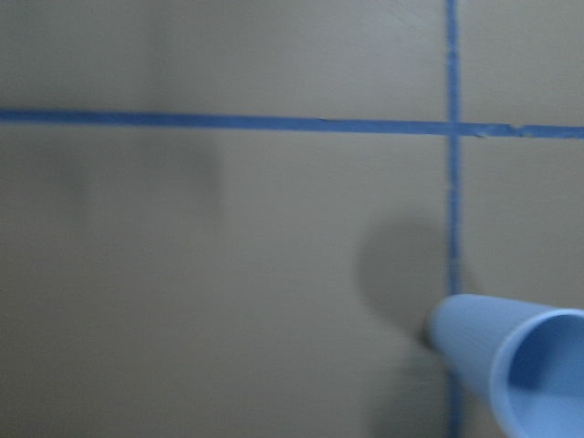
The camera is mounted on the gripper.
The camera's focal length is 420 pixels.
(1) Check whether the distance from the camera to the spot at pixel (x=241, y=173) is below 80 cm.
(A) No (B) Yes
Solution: B
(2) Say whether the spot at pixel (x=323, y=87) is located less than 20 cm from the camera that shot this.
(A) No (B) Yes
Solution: A
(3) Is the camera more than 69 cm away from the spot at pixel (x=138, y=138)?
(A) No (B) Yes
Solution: A
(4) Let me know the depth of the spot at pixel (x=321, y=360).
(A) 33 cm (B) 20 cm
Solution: A
